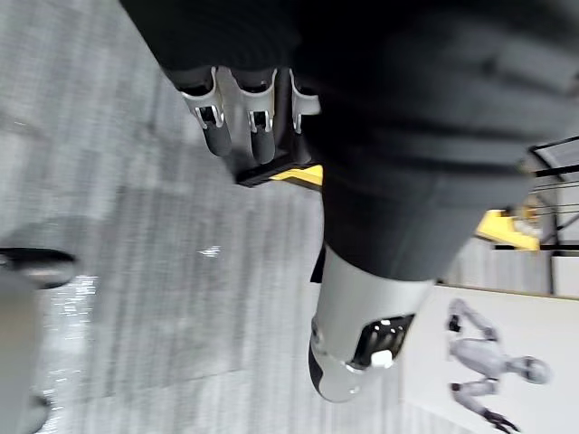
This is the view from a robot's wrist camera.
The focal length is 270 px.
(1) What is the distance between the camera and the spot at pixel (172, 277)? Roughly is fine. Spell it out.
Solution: fifty-nine centimetres
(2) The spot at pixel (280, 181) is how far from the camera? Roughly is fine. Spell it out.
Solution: seventy-eight centimetres
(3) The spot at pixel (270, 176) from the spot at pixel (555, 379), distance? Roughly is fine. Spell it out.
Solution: ninety-four centimetres
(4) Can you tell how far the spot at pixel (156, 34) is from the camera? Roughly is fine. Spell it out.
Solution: seven centimetres
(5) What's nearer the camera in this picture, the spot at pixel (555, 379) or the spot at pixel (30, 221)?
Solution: the spot at pixel (30, 221)
